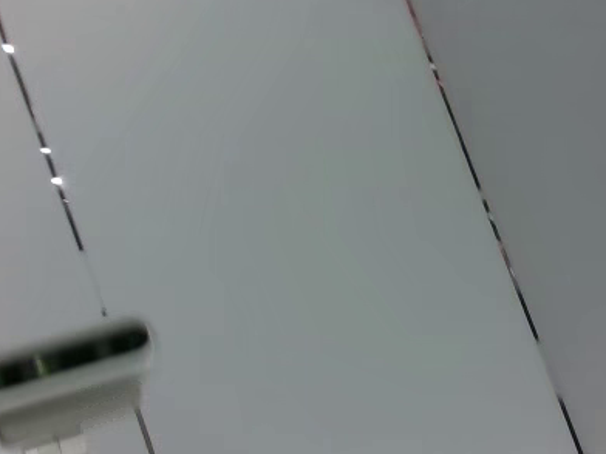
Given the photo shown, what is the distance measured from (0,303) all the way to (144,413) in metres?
0.17

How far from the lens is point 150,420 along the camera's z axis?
893 millimetres

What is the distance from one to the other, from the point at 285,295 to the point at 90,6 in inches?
13.49

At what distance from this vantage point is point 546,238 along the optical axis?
0.92 meters

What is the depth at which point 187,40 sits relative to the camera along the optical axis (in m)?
0.94

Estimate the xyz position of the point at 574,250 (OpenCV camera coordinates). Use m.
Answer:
(0.259, 0.023, 0.887)

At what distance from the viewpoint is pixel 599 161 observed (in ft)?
2.67

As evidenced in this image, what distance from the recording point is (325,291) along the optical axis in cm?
94.7

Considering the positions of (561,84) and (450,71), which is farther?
(450,71)

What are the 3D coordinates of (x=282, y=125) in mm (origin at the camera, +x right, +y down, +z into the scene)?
(-21, -104, 958)

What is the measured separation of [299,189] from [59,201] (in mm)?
234

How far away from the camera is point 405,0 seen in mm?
1010

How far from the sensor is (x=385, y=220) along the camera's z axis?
971 millimetres

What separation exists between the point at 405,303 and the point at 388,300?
1.9 centimetres

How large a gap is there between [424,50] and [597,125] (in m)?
0.26

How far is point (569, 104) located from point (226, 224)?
0.35 meters

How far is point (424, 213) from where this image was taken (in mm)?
983

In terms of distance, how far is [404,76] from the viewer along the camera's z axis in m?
1.00

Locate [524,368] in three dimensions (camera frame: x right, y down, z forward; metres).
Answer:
(0.234, 0.149, 0.986)
